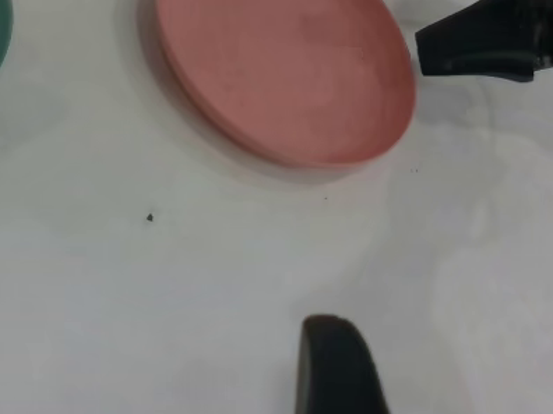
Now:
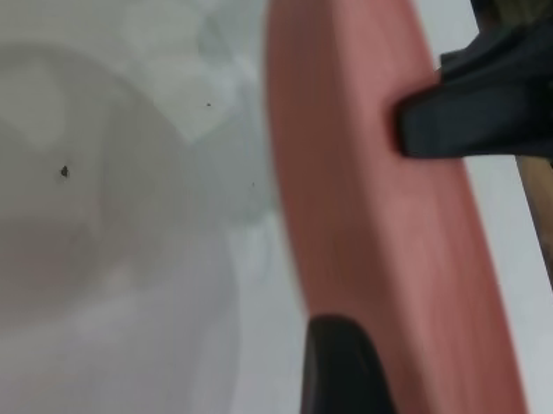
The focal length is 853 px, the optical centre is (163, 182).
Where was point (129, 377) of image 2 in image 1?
[238, 368]
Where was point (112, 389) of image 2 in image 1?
[225, 378]
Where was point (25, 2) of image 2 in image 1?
[109, 114]
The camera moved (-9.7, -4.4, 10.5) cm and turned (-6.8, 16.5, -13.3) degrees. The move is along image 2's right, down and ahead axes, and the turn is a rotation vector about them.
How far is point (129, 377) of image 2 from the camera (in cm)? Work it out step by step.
Match in image 1: (238, 368)
Lens distortion: small
Without the rotation = (238, 368) rotated by (6.8, -16.5, 13.3) degrees = (-41, 251)
Parallax in x = -41 - 129 = -170 px
Pixels from centre = -41 - 163 = -204 px
Depth = (focal length * move right - pixels from centre * move ahead) / parallax = (853 * (-9.7) - (-204) * 10.5) / (-170) = (-8274.1 - (-2142)) / (-170) = -6132.1 / (-170) = 36.1 cm
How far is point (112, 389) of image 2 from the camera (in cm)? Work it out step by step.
Match in image 1: (225, 378)
Lens distortion: small
Without the rotation = (225, 378) rotated by (6.8, -16.5, 13.3) degrees = (-56, 258)
Parallax in x = -56 - 112 = -168 px
Pixels from centre = -56 - 163 = -219 px
Depth = (focal length * move right - pixels from centre * move ahead) / parallax = (853 * (-9.7) - (-219) * 10.5) / (-168) = (-8274.1 - (-2299.5)) / (-168) = -5974.6 / (-168) = 35.6 cm
